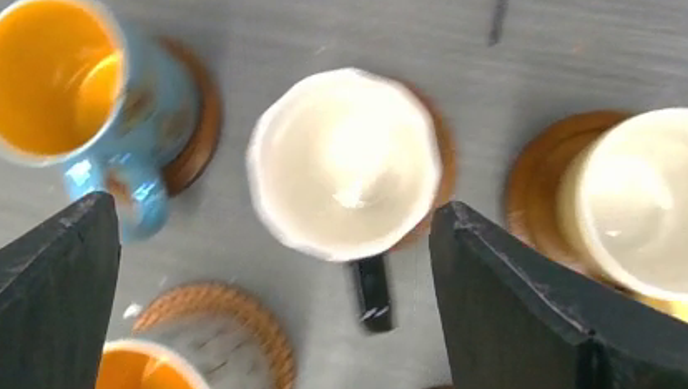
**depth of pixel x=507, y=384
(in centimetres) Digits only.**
10.3

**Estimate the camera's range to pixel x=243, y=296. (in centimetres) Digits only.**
44.8

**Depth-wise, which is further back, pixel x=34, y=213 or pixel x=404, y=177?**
pixel x=34, y=213

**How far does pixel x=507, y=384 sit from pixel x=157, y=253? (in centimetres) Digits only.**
37.9

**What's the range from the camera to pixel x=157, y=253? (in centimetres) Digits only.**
45.5

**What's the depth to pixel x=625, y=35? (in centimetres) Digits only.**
42.8

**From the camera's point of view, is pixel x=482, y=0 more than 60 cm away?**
No

